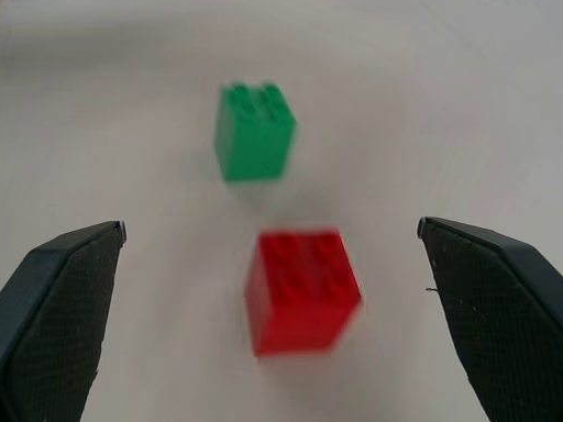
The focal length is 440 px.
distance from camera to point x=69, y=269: 7.2 centimeters
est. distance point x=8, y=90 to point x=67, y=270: 22.3 centimeters
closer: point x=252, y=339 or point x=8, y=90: point x=252, y=339
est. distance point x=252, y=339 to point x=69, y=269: 10.5 centimeters
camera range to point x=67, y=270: 7.1 centimeters
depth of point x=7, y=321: 5.9 centimeters
